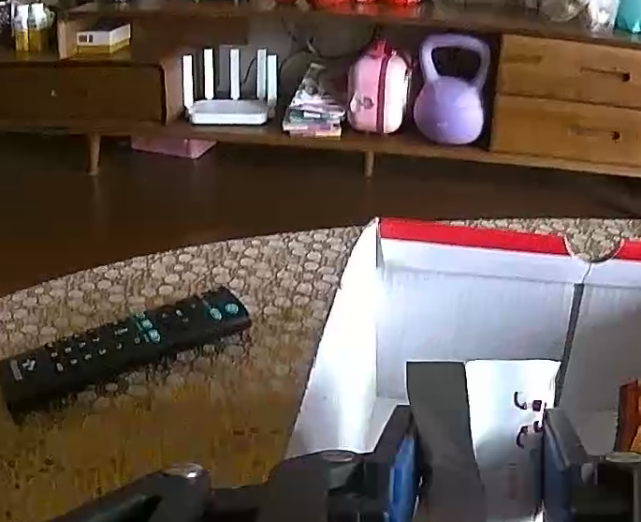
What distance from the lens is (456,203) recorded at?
1.69 metres

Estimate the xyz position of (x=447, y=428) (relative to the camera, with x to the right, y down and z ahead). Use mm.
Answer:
(22, 30, 122)

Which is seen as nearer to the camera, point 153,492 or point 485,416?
point 153,492

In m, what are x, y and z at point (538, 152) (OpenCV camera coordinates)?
(0.503, -0.256, 1.573)

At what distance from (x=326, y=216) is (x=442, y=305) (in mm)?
1304

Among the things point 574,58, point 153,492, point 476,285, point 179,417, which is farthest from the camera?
point 574,58

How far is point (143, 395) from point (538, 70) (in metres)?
1.34

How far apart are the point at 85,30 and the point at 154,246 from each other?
65.6 centimetres

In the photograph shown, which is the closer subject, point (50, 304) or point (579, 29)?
point (50, 304)

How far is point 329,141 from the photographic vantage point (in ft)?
5.55

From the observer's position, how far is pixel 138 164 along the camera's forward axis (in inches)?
76.54

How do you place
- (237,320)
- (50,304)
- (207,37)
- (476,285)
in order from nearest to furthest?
(476,285) < (237,320) < (50,304) < (207,37)

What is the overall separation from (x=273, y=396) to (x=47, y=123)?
67.04 inches

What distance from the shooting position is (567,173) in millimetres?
1809

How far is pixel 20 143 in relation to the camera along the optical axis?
2.12 metres

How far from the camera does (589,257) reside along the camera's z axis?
31.6 cm

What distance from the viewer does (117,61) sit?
1.72m

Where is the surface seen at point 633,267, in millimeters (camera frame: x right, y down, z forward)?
(148, 3, 311)

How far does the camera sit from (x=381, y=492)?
105 mm

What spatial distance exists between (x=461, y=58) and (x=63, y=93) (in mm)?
1053

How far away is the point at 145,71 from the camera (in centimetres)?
171.2

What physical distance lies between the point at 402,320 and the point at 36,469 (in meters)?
0.20

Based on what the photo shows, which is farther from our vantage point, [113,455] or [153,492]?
[113,455]
